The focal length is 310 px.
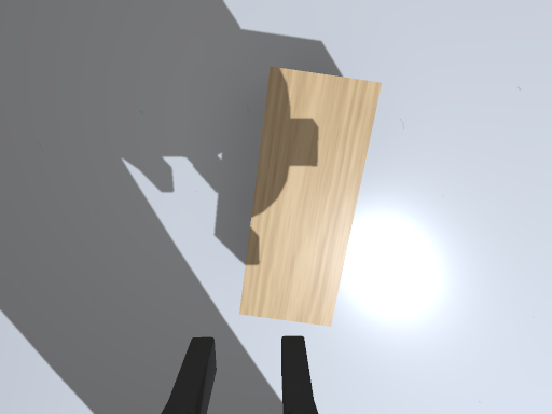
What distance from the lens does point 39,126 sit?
0.147 m

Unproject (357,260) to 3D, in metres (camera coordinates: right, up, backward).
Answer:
(0.042, -0.027, -0.160)

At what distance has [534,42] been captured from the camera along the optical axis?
134mm

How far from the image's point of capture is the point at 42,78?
142mm

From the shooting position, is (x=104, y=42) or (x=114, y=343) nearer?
(x=104, y=42)

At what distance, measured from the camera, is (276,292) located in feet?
0.398

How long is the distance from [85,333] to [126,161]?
10.1cm

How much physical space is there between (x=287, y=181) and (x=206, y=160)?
5.5 centimetres

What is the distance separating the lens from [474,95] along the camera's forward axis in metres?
0.140

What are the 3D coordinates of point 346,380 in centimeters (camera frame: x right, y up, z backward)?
(4.0, -9.9, -17.9)

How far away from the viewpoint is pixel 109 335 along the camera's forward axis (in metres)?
0.174

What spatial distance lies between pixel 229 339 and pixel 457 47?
0.180 meters

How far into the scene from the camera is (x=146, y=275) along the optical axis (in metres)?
0.165

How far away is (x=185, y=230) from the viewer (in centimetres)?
15.8

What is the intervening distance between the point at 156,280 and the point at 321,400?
0.117m

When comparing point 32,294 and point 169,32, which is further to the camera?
point 32,294

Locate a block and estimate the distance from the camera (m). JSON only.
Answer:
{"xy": [306, 193], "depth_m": 0.111}

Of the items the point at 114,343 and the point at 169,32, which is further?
the point at 114,343
